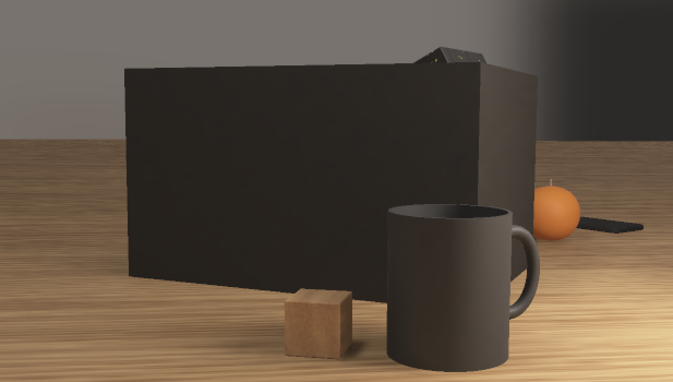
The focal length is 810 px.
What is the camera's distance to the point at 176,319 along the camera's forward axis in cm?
69.3

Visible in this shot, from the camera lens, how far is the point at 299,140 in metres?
0.776

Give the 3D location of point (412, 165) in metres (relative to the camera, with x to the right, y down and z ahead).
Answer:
(0.069, -0.023, 0.730)

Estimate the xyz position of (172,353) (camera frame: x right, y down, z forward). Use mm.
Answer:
(-119, 118, 595)

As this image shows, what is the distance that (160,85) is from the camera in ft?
2.744

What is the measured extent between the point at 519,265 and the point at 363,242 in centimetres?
22.1

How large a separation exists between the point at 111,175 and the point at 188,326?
1.710 m

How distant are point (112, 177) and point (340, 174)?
1.579m

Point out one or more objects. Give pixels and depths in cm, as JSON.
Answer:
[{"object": "mug", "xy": [454, 285], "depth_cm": 54.4}, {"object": "cube", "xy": [319, 323], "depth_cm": 57.9}]

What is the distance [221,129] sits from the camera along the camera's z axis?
0.811 m

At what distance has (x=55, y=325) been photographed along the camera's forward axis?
672 millimetres

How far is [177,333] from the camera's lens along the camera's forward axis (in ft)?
2.128

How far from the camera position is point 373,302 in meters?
0.753

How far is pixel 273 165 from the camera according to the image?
790mm

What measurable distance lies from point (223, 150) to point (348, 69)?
0.514 feet
